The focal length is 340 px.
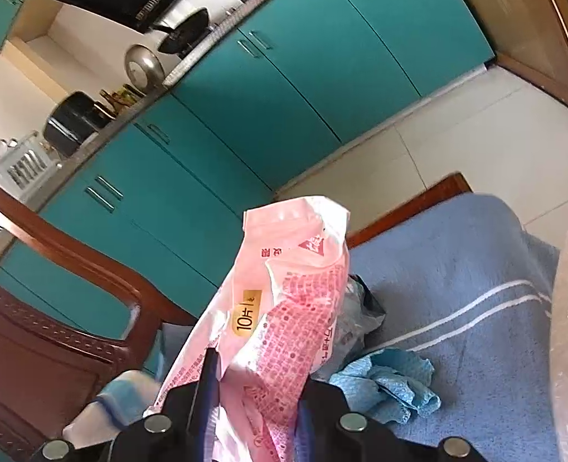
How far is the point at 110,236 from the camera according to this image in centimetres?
82.4

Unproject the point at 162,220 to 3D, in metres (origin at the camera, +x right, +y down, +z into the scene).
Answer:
(-0.372, -0.037, 1.011)

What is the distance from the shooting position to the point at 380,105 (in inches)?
54.12

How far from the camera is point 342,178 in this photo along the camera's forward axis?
141.4 centimetres

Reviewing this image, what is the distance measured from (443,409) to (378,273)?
0.14 metres

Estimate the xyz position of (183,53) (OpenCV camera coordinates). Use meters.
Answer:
(-0.461, -0.871, 1.454)

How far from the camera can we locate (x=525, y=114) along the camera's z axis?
2.966ft

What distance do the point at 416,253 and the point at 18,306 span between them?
42.2cm

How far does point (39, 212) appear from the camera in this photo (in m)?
0.68

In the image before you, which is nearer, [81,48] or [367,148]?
[367,148]

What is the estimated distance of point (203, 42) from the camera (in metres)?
1.24

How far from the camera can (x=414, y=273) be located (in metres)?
0.26

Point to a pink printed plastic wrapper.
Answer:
(284,311)

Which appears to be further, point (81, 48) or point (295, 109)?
point (81, 48)

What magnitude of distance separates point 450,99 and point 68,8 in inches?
83.76

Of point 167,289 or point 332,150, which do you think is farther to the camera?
point 332,150

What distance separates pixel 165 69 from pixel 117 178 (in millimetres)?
923

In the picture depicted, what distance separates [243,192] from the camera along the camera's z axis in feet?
4.80
